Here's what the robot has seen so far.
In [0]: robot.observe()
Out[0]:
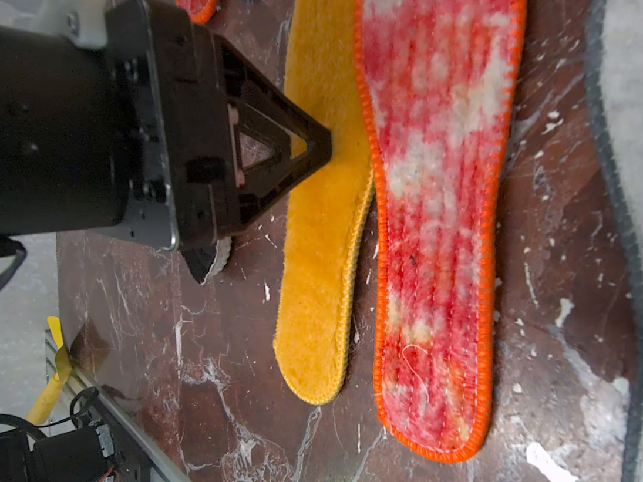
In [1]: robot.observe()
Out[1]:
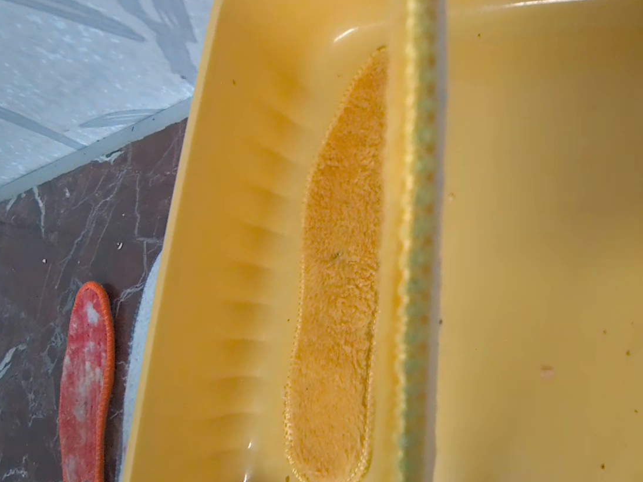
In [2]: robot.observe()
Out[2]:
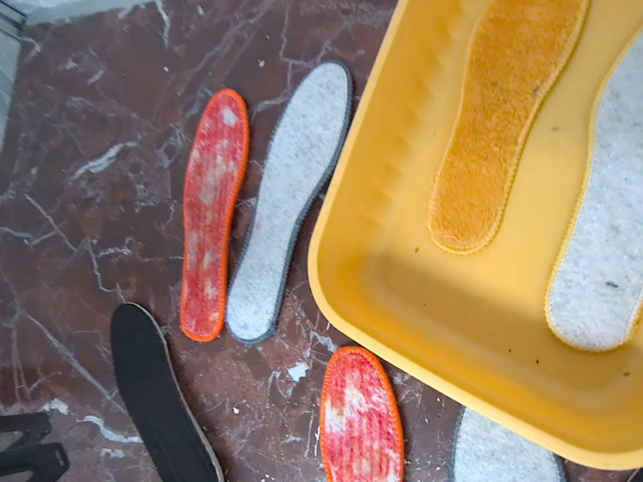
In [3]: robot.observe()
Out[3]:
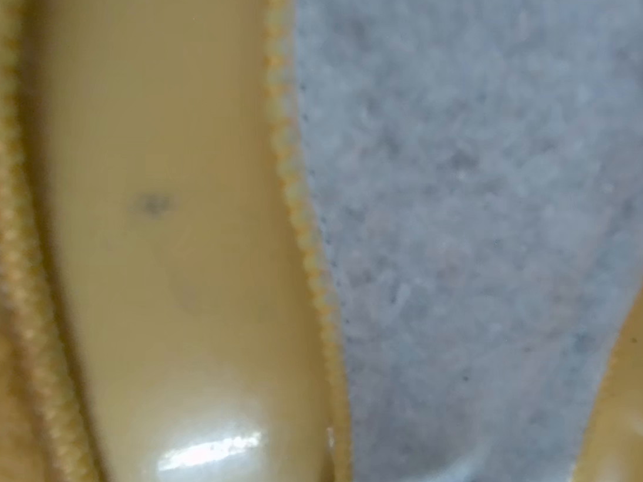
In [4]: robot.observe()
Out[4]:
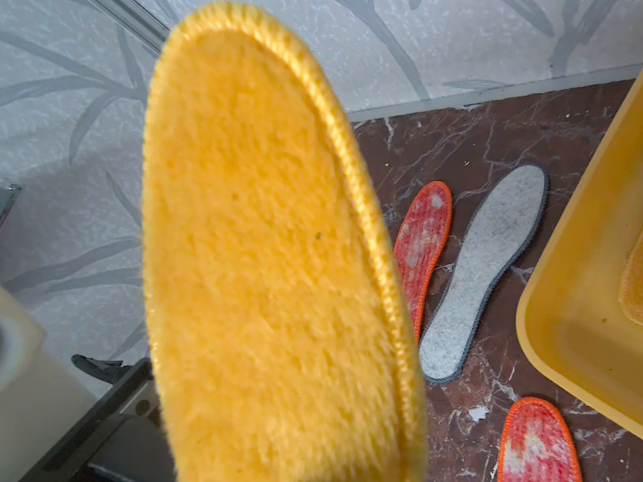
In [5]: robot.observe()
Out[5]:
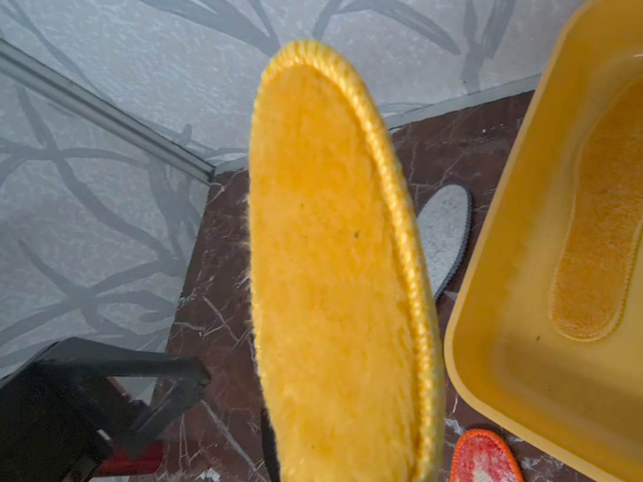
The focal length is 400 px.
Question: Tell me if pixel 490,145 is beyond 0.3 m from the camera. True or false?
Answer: true

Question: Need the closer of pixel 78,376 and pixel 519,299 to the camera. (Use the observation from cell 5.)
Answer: Pretty sure it's pixel 78,376.

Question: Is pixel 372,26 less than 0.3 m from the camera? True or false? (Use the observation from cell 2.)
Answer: false

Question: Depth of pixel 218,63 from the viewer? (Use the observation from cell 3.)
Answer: Somewhere near 0.070 m.

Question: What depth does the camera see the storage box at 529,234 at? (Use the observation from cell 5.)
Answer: Estimated at 0.345 m.

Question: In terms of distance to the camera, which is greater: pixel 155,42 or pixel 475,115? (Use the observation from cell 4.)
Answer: The farther one is pixel 155,42.

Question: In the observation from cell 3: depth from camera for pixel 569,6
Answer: I'd estimate 0.059 m.

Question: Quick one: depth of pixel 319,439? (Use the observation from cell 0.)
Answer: Somewhere near 0.228 m.

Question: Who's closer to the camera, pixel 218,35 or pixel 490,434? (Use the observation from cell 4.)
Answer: That would be pixel 218,35.

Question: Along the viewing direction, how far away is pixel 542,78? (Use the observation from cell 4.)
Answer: Roughly 0.494 m from the viewpoint.

